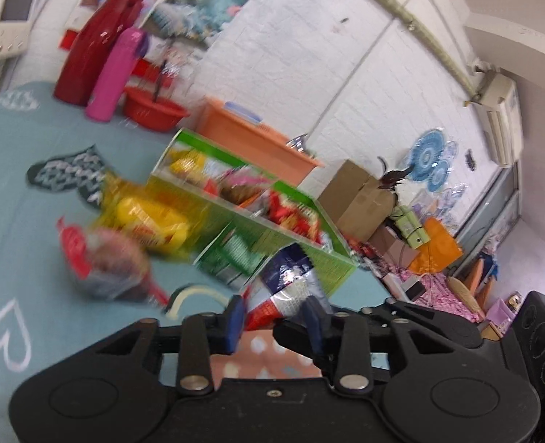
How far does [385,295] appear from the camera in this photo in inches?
20.27

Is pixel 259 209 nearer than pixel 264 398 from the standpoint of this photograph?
No

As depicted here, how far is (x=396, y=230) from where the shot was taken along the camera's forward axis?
1116 mm

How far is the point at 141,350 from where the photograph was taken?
6.9 cm

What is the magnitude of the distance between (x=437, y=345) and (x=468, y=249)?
9.724 ft

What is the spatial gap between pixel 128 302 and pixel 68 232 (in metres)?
0.073

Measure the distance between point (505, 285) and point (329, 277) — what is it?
3.636m

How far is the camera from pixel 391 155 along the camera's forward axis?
110.2cm

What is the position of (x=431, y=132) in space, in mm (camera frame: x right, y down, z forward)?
(772, -447, 1112)

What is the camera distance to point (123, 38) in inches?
14.13

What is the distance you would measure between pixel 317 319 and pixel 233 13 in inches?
29.22

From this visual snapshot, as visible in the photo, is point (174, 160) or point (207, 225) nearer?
point (207, 225)

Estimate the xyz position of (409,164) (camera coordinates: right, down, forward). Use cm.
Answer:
(66.3, -28.6, 117.9)

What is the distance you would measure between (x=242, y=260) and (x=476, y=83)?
60.75 inches

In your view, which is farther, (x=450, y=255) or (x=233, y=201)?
(x=450, y=255)

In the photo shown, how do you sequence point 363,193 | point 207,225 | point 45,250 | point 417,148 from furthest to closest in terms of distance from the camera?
1. point 417,148
2. point 363,193
3. point 207,225
4. point 45,250

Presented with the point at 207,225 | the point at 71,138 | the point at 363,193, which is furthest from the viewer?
the point at 363,193

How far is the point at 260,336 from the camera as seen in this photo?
0.241 metres

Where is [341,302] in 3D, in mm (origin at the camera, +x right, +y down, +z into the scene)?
(105, 121, 387)

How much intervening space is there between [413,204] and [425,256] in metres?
0.315

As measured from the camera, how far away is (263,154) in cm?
58.0

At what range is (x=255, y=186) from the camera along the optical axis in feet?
1.115

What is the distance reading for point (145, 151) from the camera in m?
0.437
